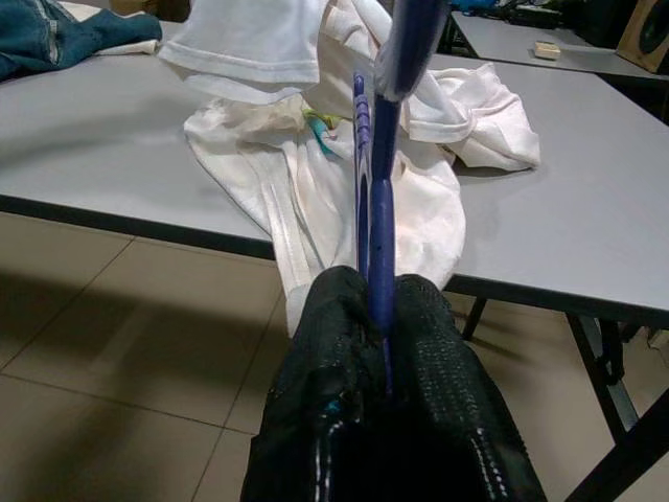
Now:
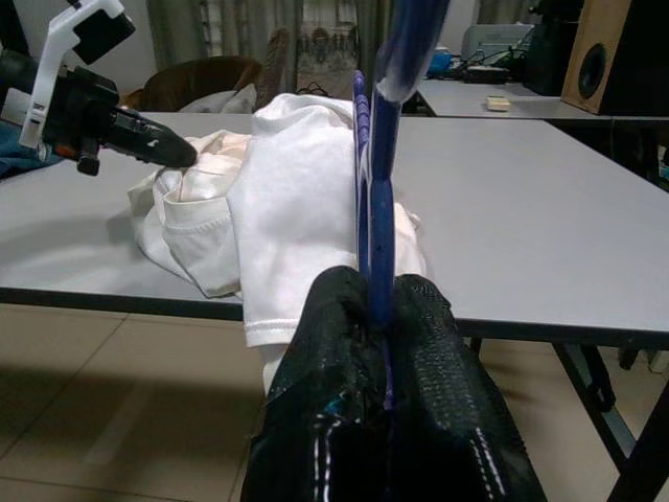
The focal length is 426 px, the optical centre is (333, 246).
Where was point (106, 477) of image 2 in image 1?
[109, 387]
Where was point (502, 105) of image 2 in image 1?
[551, 52]
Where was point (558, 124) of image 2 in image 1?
[611, 80]
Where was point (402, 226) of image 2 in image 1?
[445, 174]
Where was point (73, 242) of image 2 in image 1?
[84, 154]
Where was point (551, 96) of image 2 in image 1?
[605, 48]
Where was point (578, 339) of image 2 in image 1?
[620, 317]
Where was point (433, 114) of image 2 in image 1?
[474, 55]
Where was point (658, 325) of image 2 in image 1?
out of view
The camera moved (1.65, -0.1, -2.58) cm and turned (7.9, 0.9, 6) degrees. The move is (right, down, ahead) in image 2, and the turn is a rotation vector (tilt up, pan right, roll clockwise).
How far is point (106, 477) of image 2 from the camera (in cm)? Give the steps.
Same point in image 1: (109, 387)
Lens distortion: small
Without the rotation = (109, 387) rotated by (-7.9, -0.9, -6) degrees = (106, 483)
Shift in y = 483 - 477 = 6 px, too small to triangulate
Depth ≈ 91.2 cm
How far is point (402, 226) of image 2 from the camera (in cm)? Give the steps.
Same point in image 1: (445, 174)
Lens distortion: small
Without the rotation = (445, 174) rotated by (-7.9, -0.9, -6) degrees = (431, 223)
Shift in x = 431 - 402 = 29 px
Pixels from centre = 431 - 333 = 98 px
Depth = (focal length × move right - pixels from centre × move ahead) / shift = (426 × 1.65 - 98 × (-2.58)) / 29 = (702.9 - (-252.84)) / 29 = 955.74 / 29 = 33.0 cm
